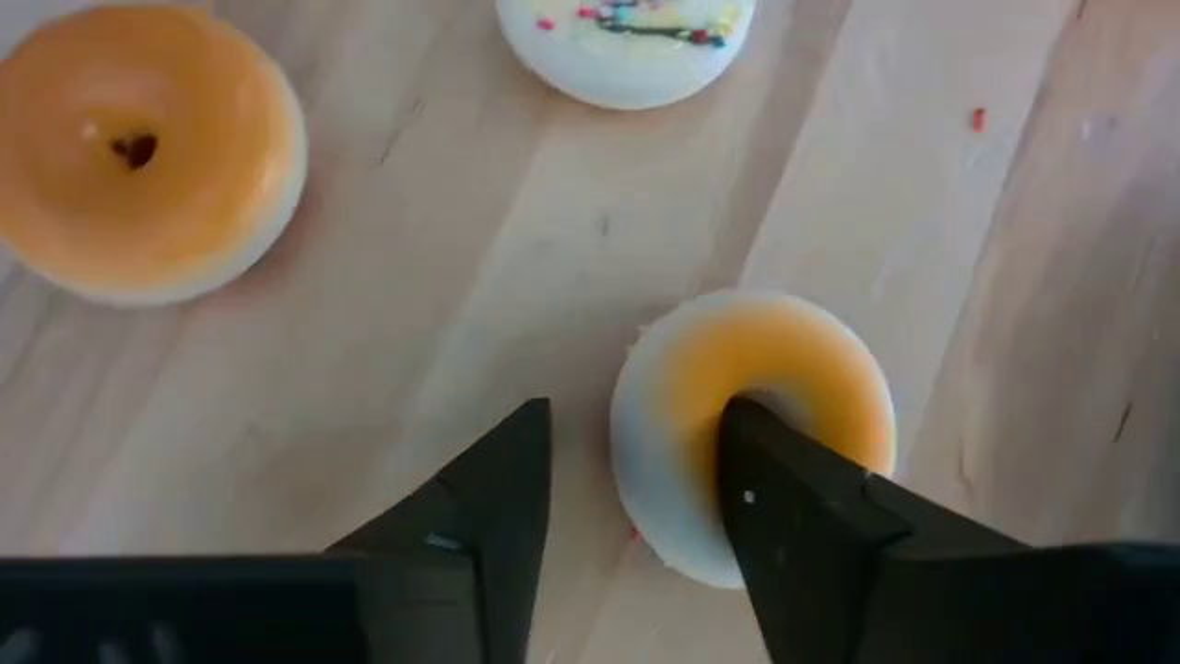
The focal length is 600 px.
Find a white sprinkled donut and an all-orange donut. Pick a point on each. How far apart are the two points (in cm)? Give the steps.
White sprinkled donut: pixel (627, 37), depth: about 10.1 cm
All-orange donut: pixel (150, 150), depth: about 8.9 cm
Offset across the image: about 7.6 cm
Depth offset = 10.1 - 8.9 = 1.2 cm
Distance = sqrt(offset across the image^2 + depth offset^2) = sqrt(7.6^2 + 1.2^2) = 7.7 cm
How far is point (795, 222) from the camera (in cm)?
11.1
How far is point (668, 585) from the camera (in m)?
0.099
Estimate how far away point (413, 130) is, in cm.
10.9
